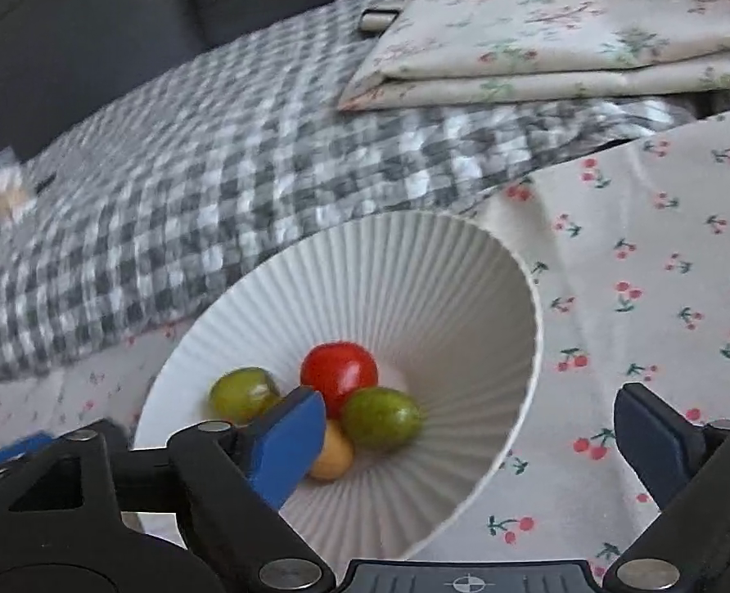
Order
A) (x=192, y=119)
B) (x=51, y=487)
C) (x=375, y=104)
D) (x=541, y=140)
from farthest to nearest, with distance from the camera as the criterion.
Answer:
(x=192, y=119) → (x=375, y=104) → (x=541, y=140) → (x=51, y=487)

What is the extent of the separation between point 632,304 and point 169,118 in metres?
0.556

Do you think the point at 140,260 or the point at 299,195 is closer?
the point at 299,195

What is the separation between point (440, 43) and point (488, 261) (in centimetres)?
21.1

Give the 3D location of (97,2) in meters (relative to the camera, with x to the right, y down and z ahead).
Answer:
(-0.450, -0.453, 0.836)

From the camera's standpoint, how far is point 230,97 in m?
0.589

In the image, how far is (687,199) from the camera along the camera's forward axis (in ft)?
0.913

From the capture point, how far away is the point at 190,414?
316 mm

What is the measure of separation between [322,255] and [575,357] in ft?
0.512

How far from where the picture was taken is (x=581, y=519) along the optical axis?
20.9 cm

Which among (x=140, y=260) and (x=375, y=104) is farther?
(x=140, y=260)

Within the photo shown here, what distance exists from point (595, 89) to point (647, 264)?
12.4 centimetres

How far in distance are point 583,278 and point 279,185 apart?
0.217 metres

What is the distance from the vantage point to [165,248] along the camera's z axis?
43.3 centimetres

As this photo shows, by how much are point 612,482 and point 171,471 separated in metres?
0.181

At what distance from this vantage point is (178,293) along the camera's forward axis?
0.424 meters

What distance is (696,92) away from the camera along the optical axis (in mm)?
316

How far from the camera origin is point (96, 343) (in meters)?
0.455

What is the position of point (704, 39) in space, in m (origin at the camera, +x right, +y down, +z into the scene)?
(0.199, -0.154, 0.301)

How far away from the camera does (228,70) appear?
70.0cm

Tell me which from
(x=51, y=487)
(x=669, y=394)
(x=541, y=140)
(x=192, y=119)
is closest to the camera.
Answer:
(x=51, y=487)

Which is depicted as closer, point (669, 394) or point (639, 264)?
point (669, 394)

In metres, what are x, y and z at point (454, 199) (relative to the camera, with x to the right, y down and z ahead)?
(0.052, -0.057, 0.353)
